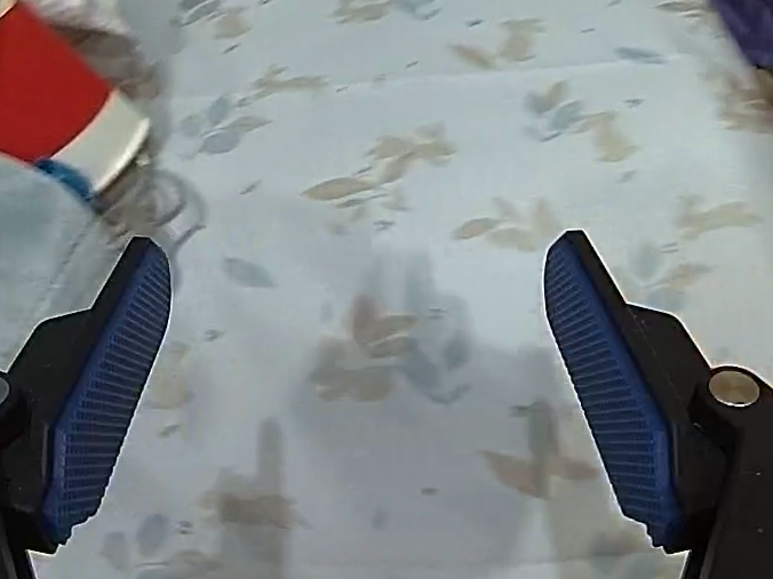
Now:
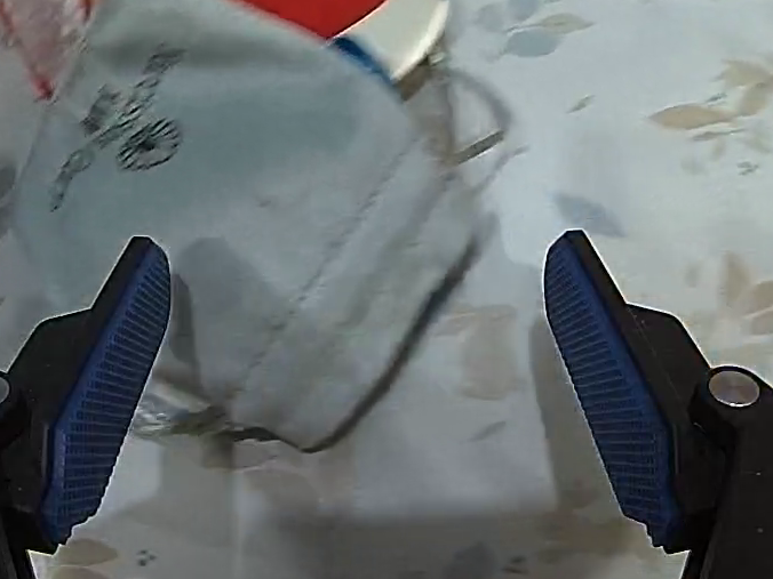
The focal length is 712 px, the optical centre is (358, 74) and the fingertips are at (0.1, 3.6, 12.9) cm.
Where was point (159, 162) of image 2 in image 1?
out of view
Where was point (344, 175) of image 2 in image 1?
[44, 252]
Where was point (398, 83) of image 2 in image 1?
[102, 186]
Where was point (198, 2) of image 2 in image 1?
out of view
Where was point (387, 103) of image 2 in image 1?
[71, 202]
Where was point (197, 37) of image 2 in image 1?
out of view
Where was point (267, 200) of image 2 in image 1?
out of view
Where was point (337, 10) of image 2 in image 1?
[43, 142]
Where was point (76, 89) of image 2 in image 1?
out of view
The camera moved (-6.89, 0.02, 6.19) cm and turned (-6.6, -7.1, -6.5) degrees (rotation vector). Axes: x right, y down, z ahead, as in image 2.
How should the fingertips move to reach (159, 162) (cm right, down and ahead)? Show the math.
Match in image 1: out of view, so can't triangulate
Estimated depth ≈ 13.8 cm
Right of the camera ≈ -4.0 cm
Down from the camera ≈ 1.8 cm
From the fingertips = (right, down, depth) - fingertips = (-4.0, 1.8, 13.8) - (0.1, 3.6, 12.9) = (-4.1, -1.8, 0.9) cm
Between the fingers? maybe
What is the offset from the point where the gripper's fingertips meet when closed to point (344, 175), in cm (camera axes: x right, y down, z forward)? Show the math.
Match in image 1: (44, 252)
Lens distortion: too large to triangulate
Estimated depth ≈ 13.9 cm
Right of the camera = (x - centre x) × depth / focal length = (344 - 358) × 13.9 / 712 = -0.3 cm
Down from the camera = (y - centre y) × depth / focal length = (175 - 74) × 13.9 / 712 = 2.0 cm
From the fingertips = (right, down, depth) - fingertips = (-0.3, 2.0, 13.9) - (0.1, 3.6, 12.9) = (-0.4, -1.6, 1.0) cm
Between the fingers? maybe
